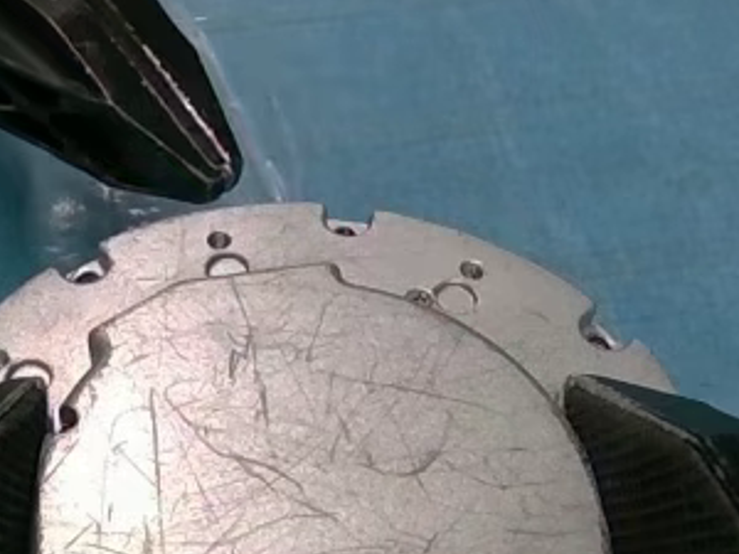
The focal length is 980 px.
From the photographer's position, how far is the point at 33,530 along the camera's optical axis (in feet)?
0.274

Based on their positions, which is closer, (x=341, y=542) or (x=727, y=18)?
(x=341, y=542)

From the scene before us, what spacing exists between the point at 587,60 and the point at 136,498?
157 millimetres

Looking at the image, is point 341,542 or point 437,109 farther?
point 437,109

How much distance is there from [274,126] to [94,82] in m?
0.074

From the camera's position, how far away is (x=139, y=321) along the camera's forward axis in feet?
0.326

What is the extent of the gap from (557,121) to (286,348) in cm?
11.7

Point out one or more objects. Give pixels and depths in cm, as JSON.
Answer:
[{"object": "lid", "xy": [306, 540], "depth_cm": 8.5}]

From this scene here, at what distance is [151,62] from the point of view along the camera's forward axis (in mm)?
127

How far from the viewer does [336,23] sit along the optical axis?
0.216 metres

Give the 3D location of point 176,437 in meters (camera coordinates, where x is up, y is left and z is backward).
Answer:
(-0.015, 0.018, -0.090)

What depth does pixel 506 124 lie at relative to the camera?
19.9cm

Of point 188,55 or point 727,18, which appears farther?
point 727,18

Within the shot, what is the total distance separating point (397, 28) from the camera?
21.6cm

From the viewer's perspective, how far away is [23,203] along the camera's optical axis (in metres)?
0.175

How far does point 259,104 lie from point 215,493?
12.4 cm

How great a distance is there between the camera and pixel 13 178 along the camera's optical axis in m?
0.179

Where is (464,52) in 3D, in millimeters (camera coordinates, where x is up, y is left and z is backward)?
(47, -19, -212)
